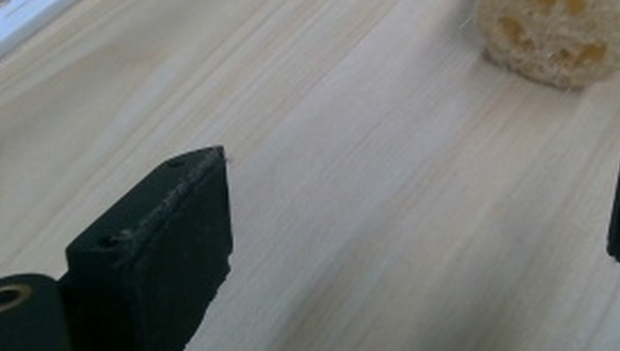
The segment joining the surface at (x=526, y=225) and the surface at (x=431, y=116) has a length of 44 mm.
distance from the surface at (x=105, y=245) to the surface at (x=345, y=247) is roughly 77 mm
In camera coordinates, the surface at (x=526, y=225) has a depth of 132 mm.
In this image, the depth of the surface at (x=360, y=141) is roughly 149 mm.
